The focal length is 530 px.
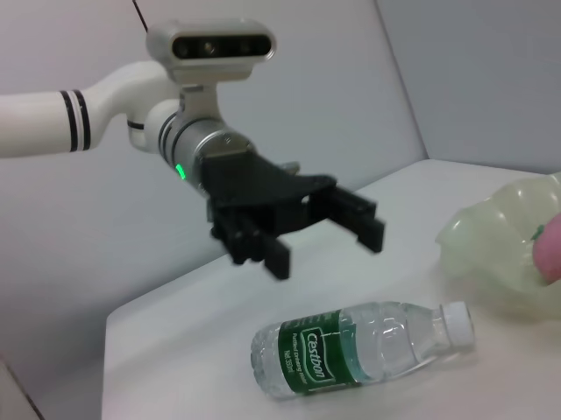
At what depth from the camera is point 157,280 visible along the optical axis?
2.890ft

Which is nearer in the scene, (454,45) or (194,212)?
(454,45)

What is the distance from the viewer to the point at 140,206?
848 mm

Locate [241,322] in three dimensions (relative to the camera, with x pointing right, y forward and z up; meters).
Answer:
(-0.053, 0.629, -0.132)

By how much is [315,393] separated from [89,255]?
51.4cm

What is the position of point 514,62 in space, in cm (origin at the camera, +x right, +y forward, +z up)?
(28.3, 66.4, 18.5)

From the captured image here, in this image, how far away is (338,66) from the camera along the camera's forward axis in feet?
2.924

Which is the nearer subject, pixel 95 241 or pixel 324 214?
pixel 324 214

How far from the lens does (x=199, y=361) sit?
0.580 meters

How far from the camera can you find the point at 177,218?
87.2cm

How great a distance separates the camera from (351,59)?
894mm

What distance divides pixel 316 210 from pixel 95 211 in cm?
54.7

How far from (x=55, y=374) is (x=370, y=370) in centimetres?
62.7

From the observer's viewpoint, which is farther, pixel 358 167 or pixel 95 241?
pixel 358 167

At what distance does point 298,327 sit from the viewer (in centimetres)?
43.7

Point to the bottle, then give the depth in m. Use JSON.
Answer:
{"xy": [359, 346], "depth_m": 0.414}

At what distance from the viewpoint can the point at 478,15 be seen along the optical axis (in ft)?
2.237

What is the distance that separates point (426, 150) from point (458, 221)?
452 millimetres
